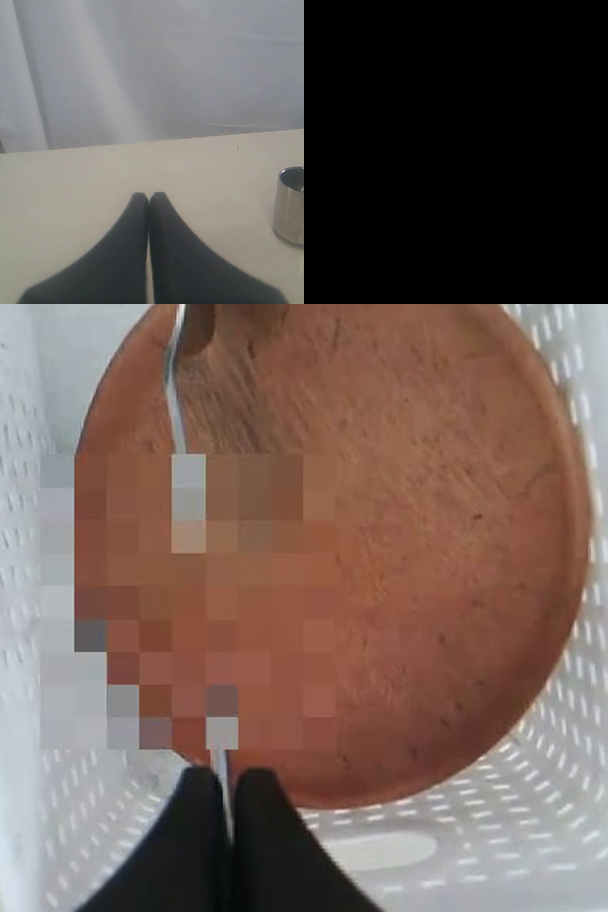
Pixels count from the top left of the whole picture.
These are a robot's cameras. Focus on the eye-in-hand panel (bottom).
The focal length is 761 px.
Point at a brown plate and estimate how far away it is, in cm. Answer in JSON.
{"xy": [412, 524], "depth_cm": 19.6}
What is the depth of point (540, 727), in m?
0.221
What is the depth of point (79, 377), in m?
0.250
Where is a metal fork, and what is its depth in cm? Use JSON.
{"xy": [177, 428], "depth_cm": 22.4}
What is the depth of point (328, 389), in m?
0.201
